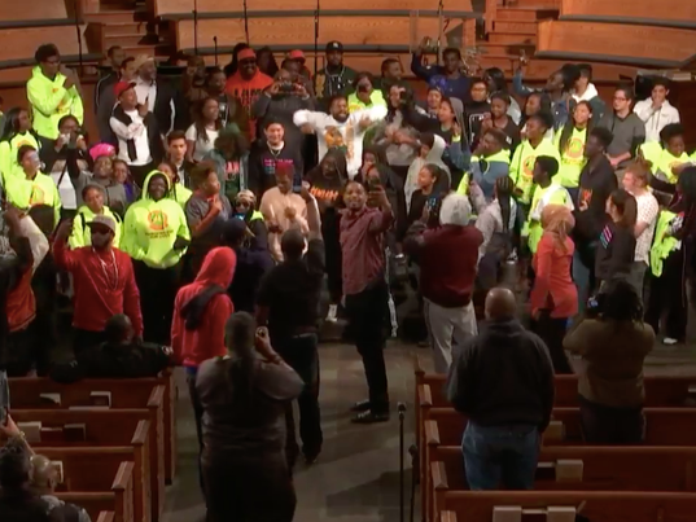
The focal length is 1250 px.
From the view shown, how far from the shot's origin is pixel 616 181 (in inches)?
360

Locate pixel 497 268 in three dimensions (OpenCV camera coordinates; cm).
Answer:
(109, 6, 920)

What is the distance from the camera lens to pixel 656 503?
16.3 ft

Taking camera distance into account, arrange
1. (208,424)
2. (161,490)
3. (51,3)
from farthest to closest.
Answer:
(51,3) → (161,490) → (208,424)

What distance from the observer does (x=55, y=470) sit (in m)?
4.71

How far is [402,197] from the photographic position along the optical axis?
31.9 feet

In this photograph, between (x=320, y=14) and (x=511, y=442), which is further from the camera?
(x=320, y=14)

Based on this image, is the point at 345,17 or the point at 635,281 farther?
the point at 345,17

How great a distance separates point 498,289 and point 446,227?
1.80m

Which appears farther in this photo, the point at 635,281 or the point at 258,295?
the point at 635,281

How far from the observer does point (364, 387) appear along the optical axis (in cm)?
852

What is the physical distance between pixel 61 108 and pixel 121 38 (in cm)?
391

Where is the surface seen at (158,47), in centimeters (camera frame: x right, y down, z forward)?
(-220, -248, 1454)

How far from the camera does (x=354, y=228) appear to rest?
7.88 meters

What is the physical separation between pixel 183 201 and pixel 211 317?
93.7 inches

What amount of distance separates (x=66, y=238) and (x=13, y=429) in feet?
8.47

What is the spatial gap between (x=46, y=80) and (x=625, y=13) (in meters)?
7.31

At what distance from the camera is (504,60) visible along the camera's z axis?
1490 centimetres

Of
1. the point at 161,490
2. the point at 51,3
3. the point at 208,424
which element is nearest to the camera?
the point at 208,424

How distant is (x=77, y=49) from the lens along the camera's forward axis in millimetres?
14418

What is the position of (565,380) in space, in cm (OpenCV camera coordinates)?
(118, 65, 682)

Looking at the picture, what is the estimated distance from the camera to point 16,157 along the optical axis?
9.70m

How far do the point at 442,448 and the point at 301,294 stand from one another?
1.33 meters
